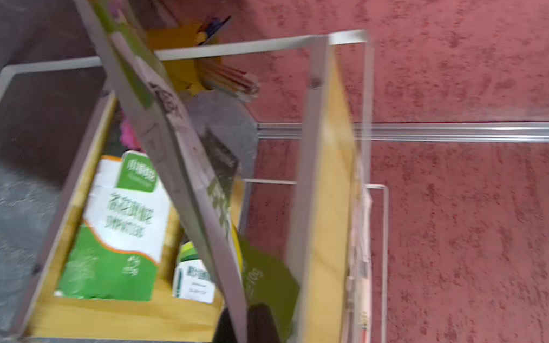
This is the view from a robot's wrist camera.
What's the camera depth reading for point (335, 141) in centimetres? Answer in a sentence.
Answer:
The depth is 24.0 cm.
Does the camera see point (526, 314) from a shorter distance than point (65, 163)?
Answer:
no
How do point (56, 318) and point (507, 55) compare, which is closer to the camera? Tell me briefly.
Answer:
point (56, 318)
Give me the depth of point (510, 226). Measure in centimetres. Tell me briefly.
Answer:
Roughly 85.5 cm.
how far point (510, 226) from point (507, 55)
Measure in centimetres. Tell me briefly.
Answer:
Straight line: 38.7 cm.
What distance separates point (118, 229) from the camera in centimetres? Answer in a sentence.
Answer:
It's roughly 29.2 cm from the lens.
How distant is point (335, 141) from point (56, 318) in centimetres? Tell me briefly.
Answer:
Looks like 21.8 cm.
